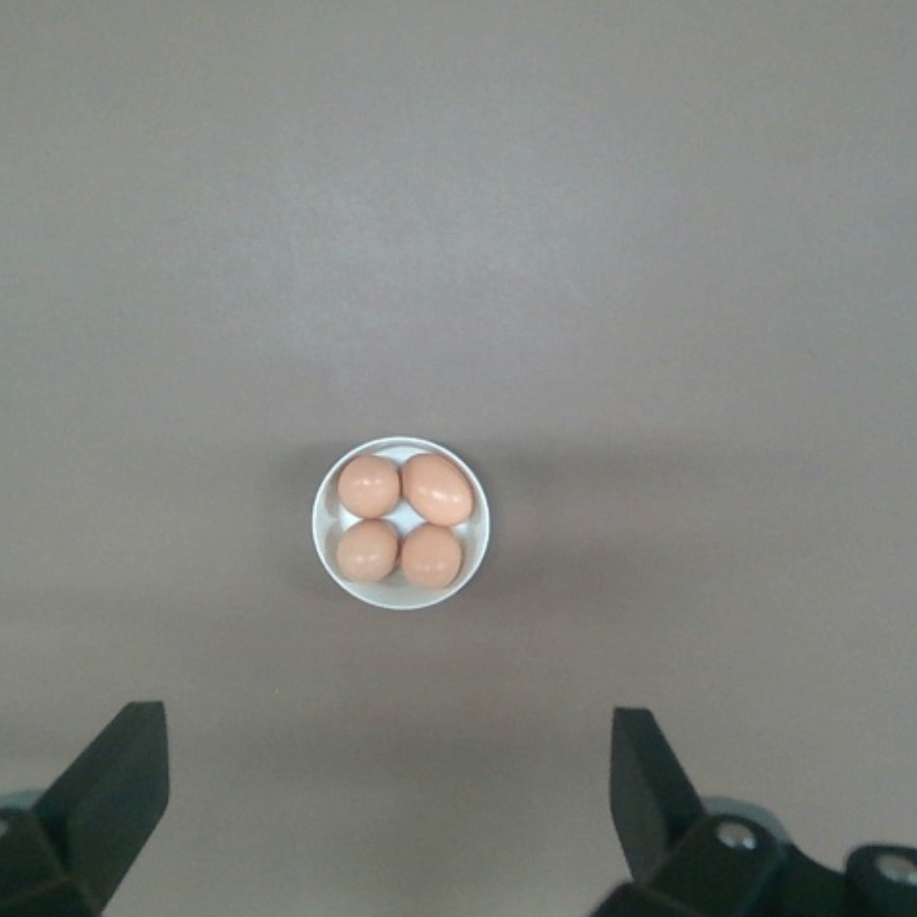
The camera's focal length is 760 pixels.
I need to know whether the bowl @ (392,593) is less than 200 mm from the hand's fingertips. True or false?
False.
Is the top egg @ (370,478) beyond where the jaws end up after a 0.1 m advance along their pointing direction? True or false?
True.
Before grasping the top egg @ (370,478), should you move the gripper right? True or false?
False.
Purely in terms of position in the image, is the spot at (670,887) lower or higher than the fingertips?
Lower.
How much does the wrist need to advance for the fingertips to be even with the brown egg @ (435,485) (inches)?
About 13.8 in.
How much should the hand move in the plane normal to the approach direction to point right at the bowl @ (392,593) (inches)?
Left: 0.9 in, down: 3.1 in.
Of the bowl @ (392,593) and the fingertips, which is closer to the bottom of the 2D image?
The fingertips.
